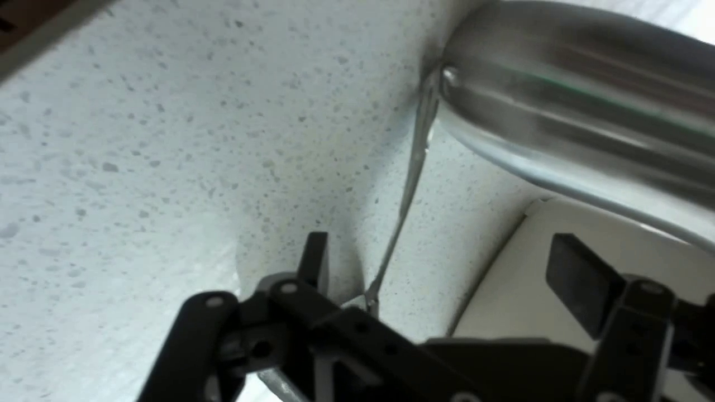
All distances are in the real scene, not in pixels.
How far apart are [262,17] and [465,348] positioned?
0.131 meters

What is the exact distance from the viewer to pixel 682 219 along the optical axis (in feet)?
0.518

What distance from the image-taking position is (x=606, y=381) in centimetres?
7.5

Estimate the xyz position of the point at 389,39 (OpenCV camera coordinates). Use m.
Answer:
(0.013, -0.075, 0.188)

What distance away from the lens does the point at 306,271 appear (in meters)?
0.130

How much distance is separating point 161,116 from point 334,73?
0.073 metres

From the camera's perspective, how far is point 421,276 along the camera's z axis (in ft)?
0.996

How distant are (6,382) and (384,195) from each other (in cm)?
18.5

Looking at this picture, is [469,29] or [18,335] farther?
[469,29]

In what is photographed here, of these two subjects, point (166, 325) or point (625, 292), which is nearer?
point (625, 292)

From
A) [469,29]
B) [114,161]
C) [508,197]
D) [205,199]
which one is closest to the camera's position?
[114,161]

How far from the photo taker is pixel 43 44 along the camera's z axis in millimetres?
120

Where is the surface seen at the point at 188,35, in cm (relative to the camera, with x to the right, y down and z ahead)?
(-5.9, -5.7, 14.0)

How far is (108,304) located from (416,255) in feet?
0.608

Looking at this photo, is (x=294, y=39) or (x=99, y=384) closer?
(x=294, y=39)

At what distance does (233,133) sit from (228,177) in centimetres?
1.9

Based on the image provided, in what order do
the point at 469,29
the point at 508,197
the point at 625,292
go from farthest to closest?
the point at 508,197 → the point at 469,29 → the point at 625,292

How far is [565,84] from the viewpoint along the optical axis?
165 mm

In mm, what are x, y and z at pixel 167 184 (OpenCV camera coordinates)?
(-75, -7, 160)

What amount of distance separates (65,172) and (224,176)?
5.4 cm

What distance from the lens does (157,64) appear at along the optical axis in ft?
0.457

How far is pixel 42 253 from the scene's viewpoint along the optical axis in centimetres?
14.6

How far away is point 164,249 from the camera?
0.172 metres
